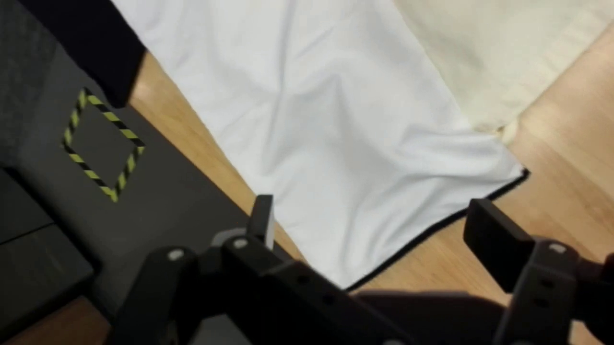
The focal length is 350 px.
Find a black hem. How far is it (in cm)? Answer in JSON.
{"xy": [427, 232], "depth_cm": 41.9}
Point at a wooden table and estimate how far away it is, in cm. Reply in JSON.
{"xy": [575, 125], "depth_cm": 34.4}
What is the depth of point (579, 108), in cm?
34.0
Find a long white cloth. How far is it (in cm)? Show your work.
Location: (326, 120)
Endpoints: (226, 157), (403, 20)
Span in pixels = √((403 - 226)² + (157 - 20)²) = 224 px
Actual span ≈ 28.8 cm
Distance = focal length × actual span / span in pixels = 350 × 28.8 / 224 = 45.0 cm
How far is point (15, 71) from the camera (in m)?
1.870
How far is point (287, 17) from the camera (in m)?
0.421
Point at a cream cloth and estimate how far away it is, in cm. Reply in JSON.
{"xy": [499, 57], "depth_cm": 34.4}
